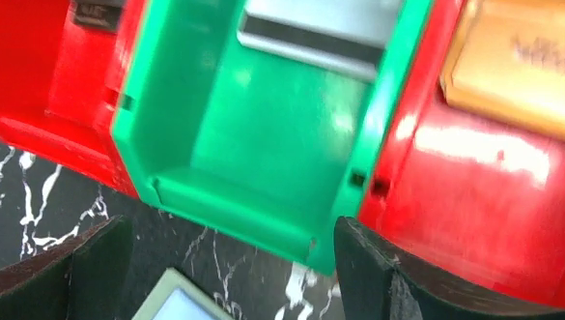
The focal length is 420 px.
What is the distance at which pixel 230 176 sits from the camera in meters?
0.263

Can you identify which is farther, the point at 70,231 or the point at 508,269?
the point at 70,231

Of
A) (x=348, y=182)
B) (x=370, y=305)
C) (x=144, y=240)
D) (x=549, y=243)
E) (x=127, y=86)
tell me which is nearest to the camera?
(x=370, y=305)

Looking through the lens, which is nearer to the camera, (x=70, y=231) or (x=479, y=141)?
(x=479, y=141)

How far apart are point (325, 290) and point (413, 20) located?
0.159 metres

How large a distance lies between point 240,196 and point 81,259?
0.464ft

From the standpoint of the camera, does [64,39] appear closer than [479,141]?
No

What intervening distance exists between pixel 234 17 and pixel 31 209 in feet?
0.679

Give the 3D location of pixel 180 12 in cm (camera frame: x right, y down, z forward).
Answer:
(-5.0, -7.2, 20.4)

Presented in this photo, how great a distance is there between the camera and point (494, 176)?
233mm

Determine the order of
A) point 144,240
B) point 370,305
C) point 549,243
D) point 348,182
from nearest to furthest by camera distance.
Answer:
point 370,305 → point 348,182 → point 549,243 → point 144,240

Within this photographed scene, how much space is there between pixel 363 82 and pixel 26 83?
221mm

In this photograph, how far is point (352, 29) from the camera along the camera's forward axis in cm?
24.1

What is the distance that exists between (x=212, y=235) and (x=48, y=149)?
0.116 m

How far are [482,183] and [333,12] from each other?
12.5 centimetres

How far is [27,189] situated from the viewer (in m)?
0.301

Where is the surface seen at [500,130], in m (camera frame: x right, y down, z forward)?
(0.116, -0.015, 0.232)

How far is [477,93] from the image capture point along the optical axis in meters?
0.220

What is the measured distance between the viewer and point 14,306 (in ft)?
0.231

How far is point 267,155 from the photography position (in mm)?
259

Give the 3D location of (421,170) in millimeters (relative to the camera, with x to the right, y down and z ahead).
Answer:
(77, 6, 241)

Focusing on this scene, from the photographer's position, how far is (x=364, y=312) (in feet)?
0.360

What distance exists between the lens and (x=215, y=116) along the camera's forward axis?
0.868ft
